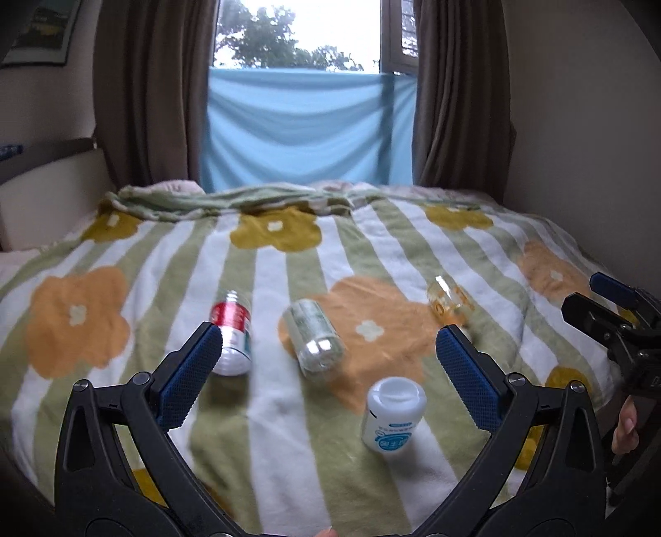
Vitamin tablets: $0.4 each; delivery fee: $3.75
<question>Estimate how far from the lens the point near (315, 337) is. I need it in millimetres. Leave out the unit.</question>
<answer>295</answer>
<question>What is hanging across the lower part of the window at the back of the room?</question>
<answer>It is a light blue cloth.</answer>
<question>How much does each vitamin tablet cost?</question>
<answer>$0.4</answer>
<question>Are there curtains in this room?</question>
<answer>Yes, there are dark brownish curtains on both sides.</answer>
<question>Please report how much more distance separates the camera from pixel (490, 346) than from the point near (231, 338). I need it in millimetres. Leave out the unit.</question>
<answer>43</answer>
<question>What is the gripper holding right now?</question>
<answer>Nothing, its jaws are open.</answer>
